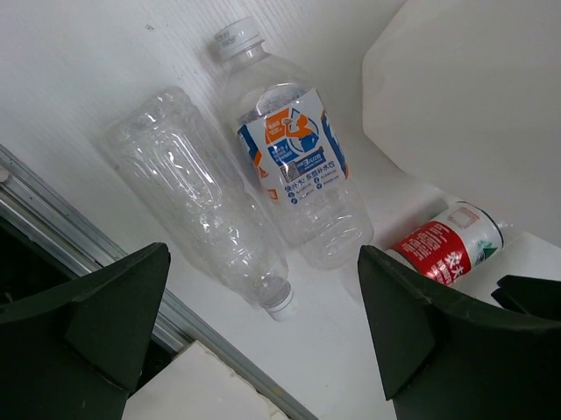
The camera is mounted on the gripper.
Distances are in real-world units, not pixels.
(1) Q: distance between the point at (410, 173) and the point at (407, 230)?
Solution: approximately 76 mm
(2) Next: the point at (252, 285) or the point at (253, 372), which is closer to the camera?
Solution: the point at (252, 285)
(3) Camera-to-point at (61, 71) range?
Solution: approximately 237 mm
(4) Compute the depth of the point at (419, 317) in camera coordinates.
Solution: approximately 86 mm
